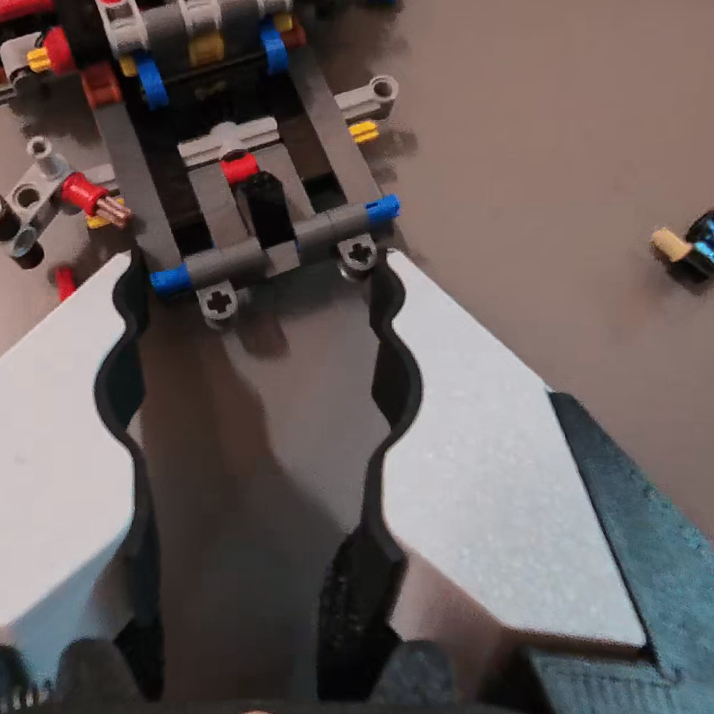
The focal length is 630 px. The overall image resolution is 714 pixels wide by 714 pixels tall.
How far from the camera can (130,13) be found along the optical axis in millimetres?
120

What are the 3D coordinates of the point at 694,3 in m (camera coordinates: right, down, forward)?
(0.100, -0.109, 0.205)

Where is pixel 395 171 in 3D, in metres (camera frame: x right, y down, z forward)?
(0.009, -0.051, 0.171)

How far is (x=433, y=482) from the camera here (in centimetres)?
8.1

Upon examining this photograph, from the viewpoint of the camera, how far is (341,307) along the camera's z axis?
159 millimetres

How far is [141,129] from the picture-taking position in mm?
137

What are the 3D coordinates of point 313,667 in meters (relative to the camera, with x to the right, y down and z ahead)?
(-0.011, 0.067, 0.141)

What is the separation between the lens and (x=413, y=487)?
0.080 metres

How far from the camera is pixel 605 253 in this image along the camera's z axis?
0.588ft

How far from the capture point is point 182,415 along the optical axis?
0.475 feet

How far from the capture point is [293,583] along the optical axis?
143 millimetres

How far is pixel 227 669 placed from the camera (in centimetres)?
13.6
